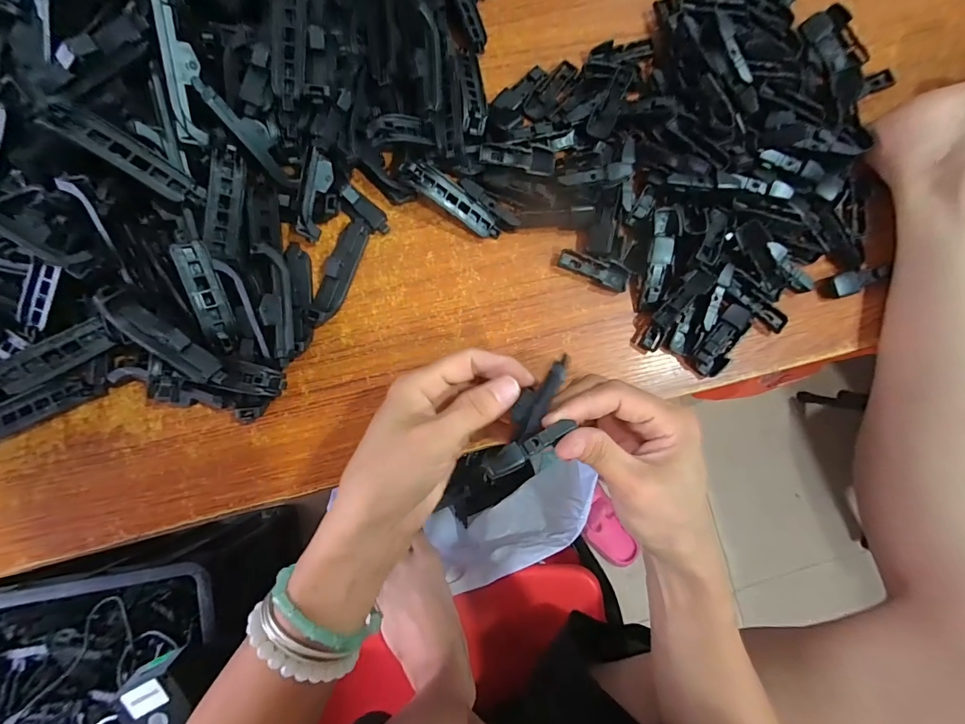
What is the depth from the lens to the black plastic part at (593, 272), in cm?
29.3
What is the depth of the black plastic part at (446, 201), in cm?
27.9
